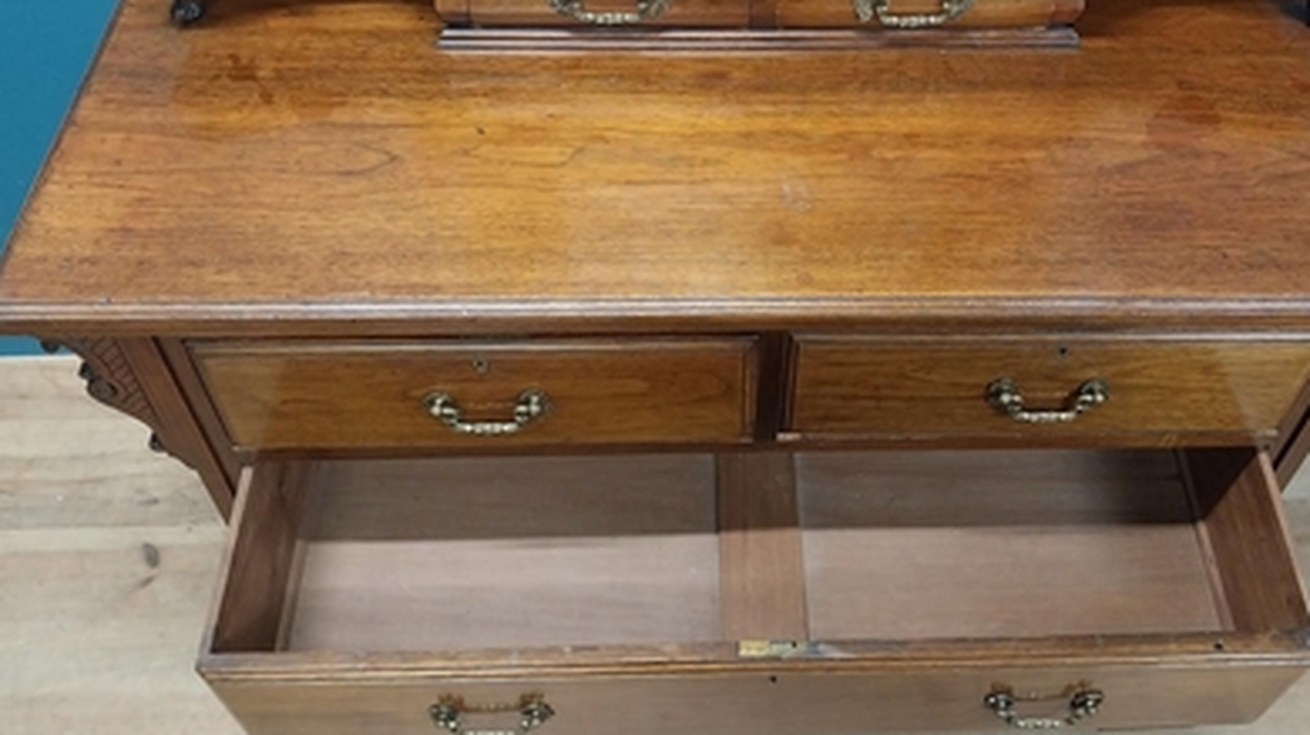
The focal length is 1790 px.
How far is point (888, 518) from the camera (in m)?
1.851
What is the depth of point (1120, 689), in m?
1.603
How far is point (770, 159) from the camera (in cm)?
148.1
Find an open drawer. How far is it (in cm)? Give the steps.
Pixel: (754, 592)
Endpoints: (220, 602), (1298, 582)
Apparent size = sqrt((1298 - 220)^2 + (602 - 582)^2) = 1078 px
Real size: about 107.0 cm
Distance from the camera = focal length * real size / apparent size = 1790 * 107.0 / 1078 = 177.7 cm
